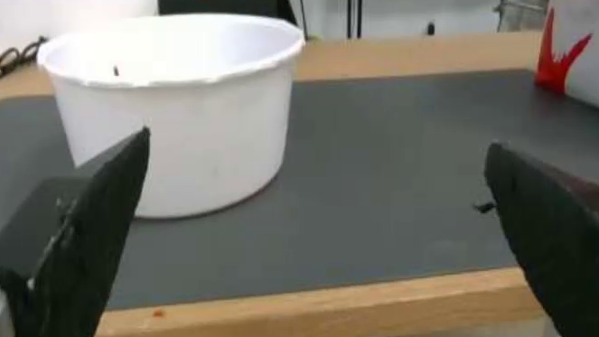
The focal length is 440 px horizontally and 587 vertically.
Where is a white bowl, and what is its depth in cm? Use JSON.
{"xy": [175, 107], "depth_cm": 30.9}
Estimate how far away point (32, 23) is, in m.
0.844
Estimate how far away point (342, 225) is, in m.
0.344
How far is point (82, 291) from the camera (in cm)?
9.5
